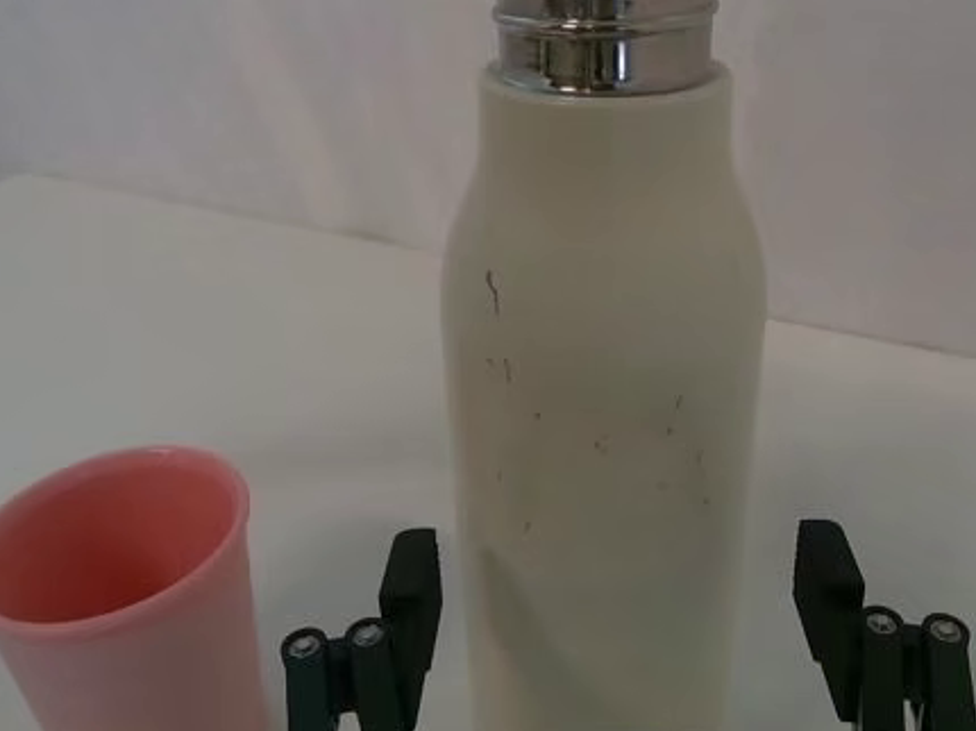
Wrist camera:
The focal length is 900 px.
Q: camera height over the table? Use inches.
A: The camera is at 9.5 in.
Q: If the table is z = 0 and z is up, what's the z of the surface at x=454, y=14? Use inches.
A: It's 6.2 in up.
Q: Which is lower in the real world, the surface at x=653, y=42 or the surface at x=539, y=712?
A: It's the surface at x=539, y=712.
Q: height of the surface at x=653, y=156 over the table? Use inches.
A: It's 7.7 in up.
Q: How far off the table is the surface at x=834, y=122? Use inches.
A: It's 4.6 in up.
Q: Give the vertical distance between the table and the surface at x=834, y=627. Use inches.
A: It's 5.2 in up.
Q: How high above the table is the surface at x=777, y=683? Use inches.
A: It's 0.0 in up.
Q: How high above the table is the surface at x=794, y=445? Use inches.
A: Its height is 0.0 in.
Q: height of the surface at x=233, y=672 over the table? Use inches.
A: Its height is 1.6 in.
